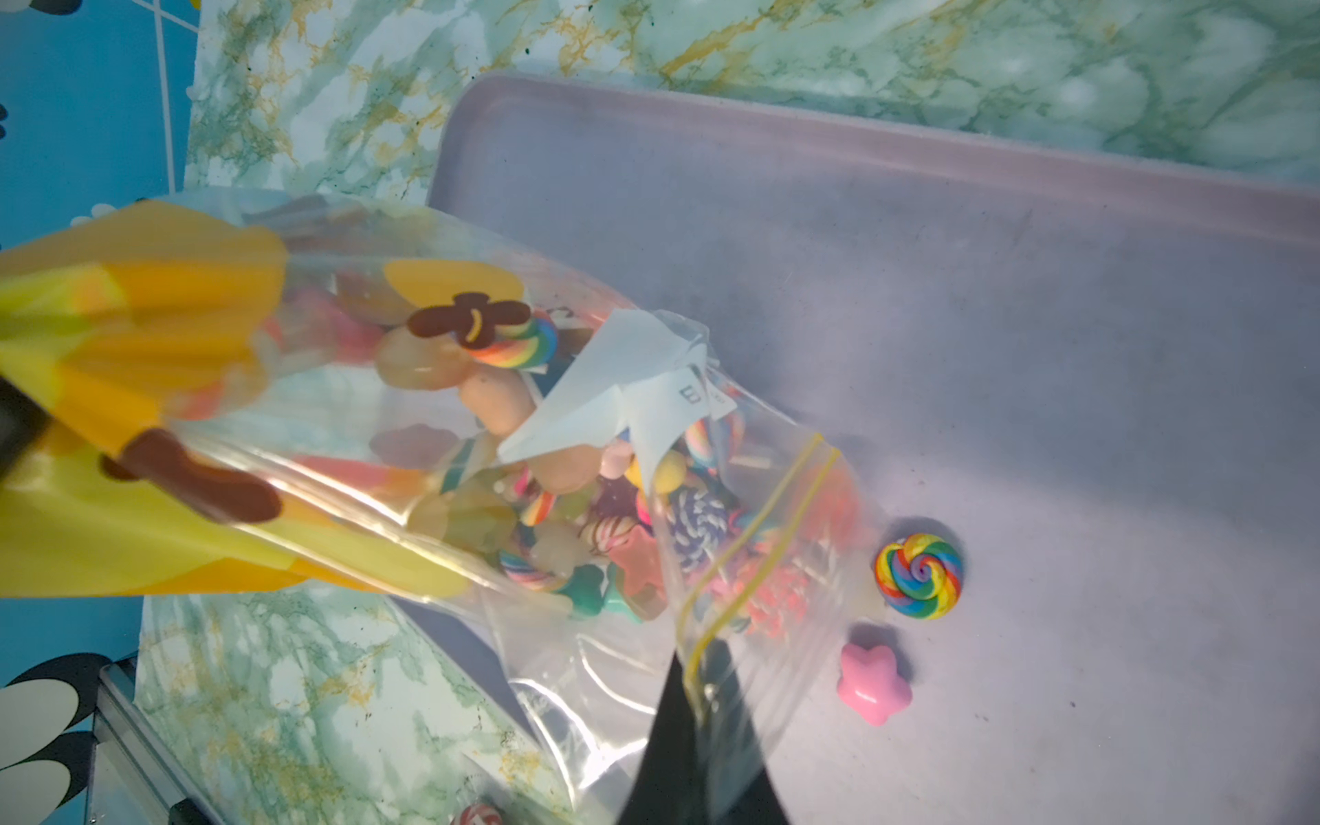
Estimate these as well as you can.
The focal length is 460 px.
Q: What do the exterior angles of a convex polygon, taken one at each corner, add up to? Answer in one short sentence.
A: They add up to 360 degrees.
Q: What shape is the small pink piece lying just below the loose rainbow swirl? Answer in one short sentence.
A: It is shaped like a star with rounded points.
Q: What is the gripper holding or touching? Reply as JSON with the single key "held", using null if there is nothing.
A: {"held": "clear plastic bag"}
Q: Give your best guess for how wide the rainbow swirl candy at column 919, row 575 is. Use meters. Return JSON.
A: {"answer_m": 0.027}
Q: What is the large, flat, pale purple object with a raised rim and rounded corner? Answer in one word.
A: Tray
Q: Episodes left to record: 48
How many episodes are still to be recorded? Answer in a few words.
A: 48 episodes
